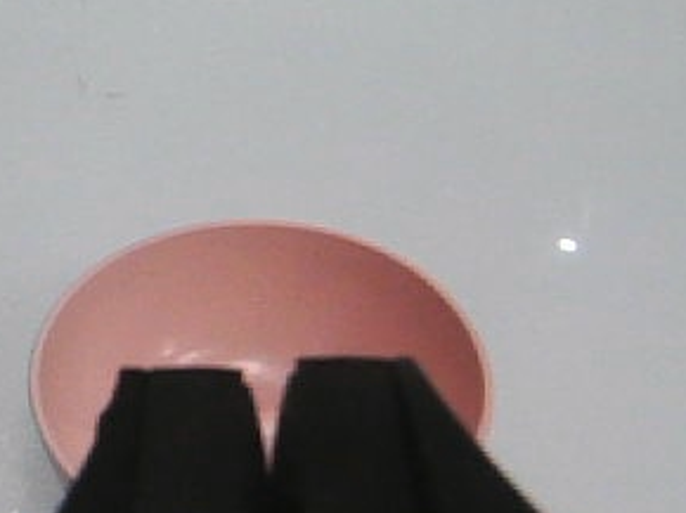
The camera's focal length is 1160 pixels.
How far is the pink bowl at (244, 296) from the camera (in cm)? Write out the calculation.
Physical span: about 13.5 cm
Opposite edges: (35, 359), (461, 317)
Span in the image = sqrt((461 - 35)^2 + (359 - 317)^2) = 428 px
Depth = focal length * physical span / span in the image = 1160 * 13.5 / 428 = 36.6 cm
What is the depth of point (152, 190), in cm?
51.6
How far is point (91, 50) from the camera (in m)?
0.623
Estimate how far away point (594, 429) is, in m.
0.408
